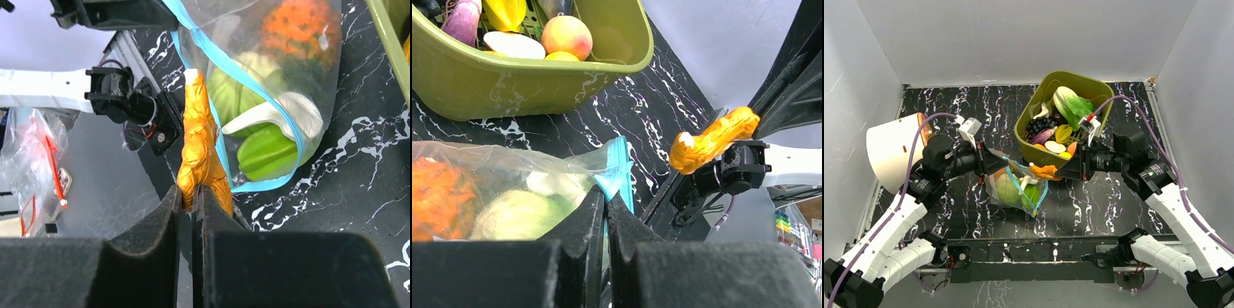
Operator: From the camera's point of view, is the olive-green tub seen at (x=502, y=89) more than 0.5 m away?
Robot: No
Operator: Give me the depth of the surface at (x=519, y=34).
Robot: 0.403 m
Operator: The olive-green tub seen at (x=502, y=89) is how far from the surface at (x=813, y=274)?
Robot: 0.931 m
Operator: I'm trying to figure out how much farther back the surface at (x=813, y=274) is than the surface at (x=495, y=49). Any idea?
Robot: 0.454 m
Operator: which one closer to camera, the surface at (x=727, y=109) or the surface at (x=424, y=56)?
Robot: The surface at (x=424, y=56)
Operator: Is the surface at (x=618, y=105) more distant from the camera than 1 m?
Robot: No
